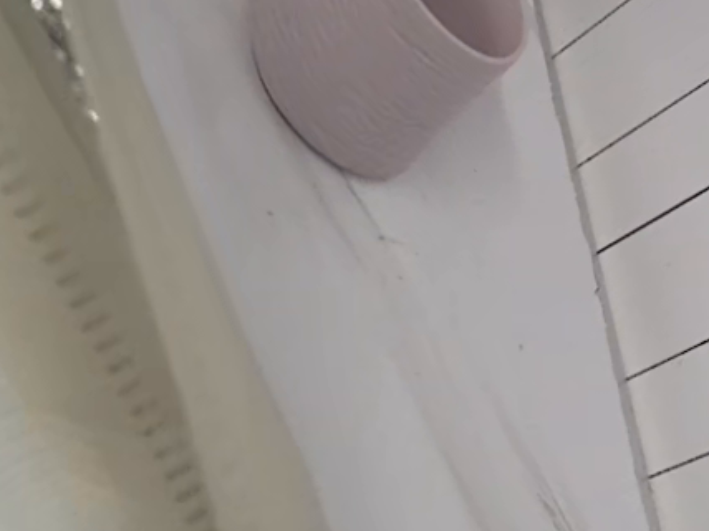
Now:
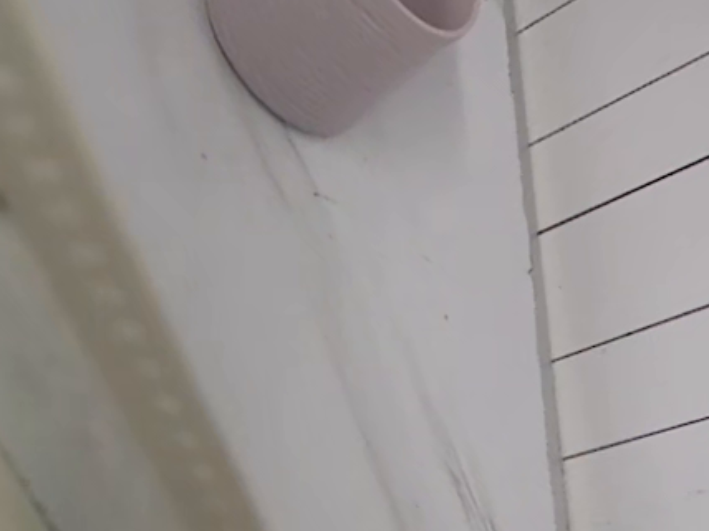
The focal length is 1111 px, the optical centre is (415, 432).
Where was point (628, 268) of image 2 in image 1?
[696, 276]
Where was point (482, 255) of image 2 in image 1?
[548, 280]
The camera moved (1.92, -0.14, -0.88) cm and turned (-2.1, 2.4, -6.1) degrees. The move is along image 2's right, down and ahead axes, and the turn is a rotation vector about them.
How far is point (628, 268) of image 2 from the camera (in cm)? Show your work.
In image 1: (696, 276)
Lens distortion: small, but non-square pixels can throw off triangulation
Depth ≈ 64.3 cm
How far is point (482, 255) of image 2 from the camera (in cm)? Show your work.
In image 1: (548, 280)
Lens distortion: small, but non-square pixels can throw off triangulation
Depth ≈ 61.9 cm
